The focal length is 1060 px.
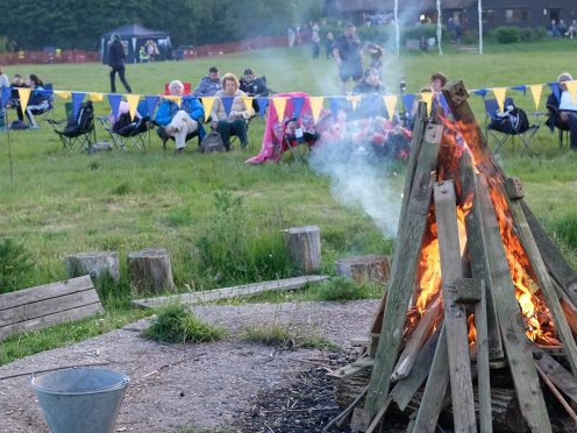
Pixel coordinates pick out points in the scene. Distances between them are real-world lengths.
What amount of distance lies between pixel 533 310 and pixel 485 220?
25.3 inches

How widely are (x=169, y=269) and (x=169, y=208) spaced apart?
3.39 m

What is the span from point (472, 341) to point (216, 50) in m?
55.5

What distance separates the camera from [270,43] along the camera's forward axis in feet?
159

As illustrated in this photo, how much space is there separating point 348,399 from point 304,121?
32.4 feet

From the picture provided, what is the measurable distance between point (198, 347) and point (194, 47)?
56.7 meters

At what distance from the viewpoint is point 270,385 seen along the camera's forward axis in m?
5.88

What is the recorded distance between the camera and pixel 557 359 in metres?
5.12

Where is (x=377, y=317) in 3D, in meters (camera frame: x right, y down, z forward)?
(0.47, 0.53, 5.57)

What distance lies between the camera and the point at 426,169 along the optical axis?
505cm

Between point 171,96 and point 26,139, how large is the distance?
381cm

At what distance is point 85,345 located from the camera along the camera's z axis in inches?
268

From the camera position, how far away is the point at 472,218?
490 cm

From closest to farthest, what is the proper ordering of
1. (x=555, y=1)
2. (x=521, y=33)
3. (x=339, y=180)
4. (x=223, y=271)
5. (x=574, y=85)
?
(x=223, y=271), (x=339, y=180), (x=574, y=85), (x=521, y=33), (x=555, y=1)

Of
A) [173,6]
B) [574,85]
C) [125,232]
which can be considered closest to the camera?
[125,232]

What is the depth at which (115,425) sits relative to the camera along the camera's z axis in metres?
5.23

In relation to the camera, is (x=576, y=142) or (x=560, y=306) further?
(x=576, y=142)

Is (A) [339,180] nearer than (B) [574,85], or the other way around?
(A) [339,180]

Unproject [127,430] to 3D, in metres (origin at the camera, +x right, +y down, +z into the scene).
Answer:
(-0.79, 1.04, 5.29)

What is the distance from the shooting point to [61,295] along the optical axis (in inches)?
294

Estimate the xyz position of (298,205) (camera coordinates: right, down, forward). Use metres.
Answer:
(0.11, -0.12, 11.38)

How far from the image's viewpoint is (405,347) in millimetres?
5211

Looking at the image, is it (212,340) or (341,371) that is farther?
(212,340)
